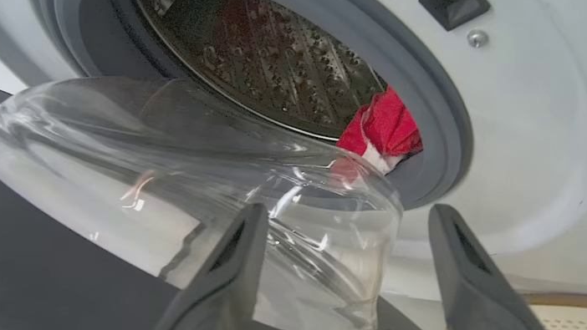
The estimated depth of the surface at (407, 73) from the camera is 0.211 meters.
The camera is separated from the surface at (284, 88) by 0.637 meters.
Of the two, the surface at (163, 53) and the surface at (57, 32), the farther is the surface at (163, 53).
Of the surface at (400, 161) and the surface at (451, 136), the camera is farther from the surface at (400, 161).
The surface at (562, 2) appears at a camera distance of 0.128 meters.
